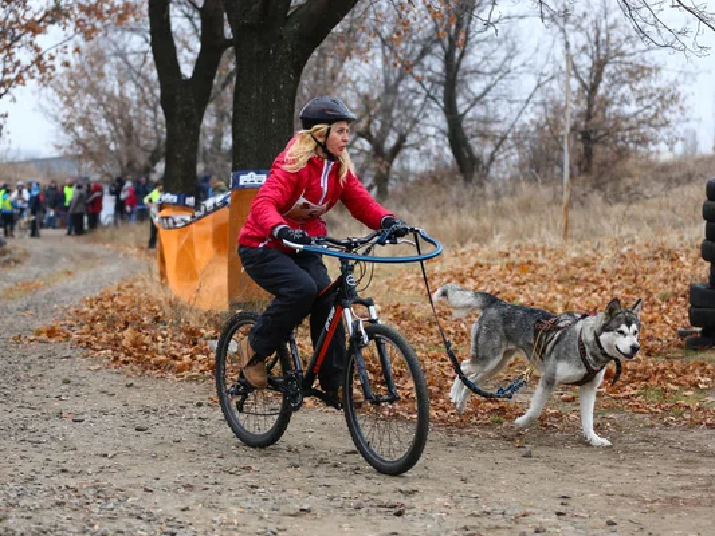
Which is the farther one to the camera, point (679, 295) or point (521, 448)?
point (679, 295)

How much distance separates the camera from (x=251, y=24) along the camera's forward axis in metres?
12.3

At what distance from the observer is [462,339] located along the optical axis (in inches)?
491

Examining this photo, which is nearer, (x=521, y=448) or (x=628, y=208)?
(x=521, y=448)

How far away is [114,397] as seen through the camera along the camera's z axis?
368 inches

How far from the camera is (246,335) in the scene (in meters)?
7.49

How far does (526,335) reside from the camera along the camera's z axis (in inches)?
318

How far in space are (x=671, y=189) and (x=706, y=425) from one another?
78.1ft

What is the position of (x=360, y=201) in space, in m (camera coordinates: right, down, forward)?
(0.02, -0.43, 6.98)

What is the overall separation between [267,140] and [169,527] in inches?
305

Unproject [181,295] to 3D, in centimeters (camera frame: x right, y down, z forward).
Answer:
(-230, 36, 1425)

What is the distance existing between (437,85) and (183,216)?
86.0 ft

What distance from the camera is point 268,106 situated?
12.5m

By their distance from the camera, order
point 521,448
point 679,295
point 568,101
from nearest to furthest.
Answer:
point 521,448, point 679,295, point 568,101

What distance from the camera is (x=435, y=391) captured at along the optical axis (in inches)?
374

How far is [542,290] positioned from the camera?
1626cm

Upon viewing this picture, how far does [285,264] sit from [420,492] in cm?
165

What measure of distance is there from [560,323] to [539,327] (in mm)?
163

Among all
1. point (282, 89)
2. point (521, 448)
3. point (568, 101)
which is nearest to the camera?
point (521, 448)

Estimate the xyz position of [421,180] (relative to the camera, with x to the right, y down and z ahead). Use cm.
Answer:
(251, -342, 4231)

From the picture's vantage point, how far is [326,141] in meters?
6.74

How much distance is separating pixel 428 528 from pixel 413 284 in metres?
12.4

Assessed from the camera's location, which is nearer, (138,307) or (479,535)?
(479,535)
